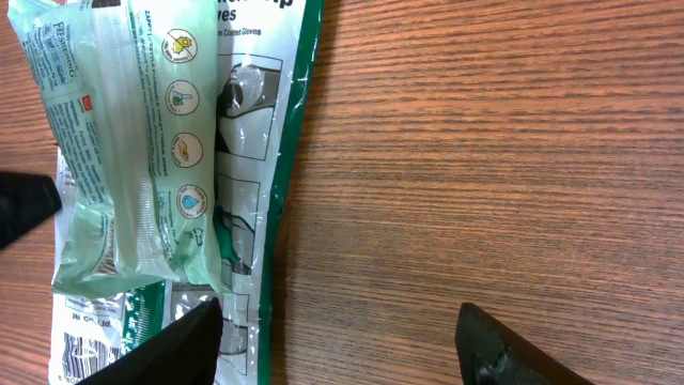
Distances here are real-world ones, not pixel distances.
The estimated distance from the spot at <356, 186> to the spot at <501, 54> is 0.070 metres.
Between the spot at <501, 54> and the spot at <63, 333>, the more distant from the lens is the spot at <63, 333>.
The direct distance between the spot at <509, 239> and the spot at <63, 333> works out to 0.223 metres.
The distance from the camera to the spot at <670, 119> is 0.104 metres.
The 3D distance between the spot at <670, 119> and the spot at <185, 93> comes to 0.158 metres.
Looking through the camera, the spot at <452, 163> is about 0.126 metres away.
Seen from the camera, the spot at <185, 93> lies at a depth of 0.124 metres.
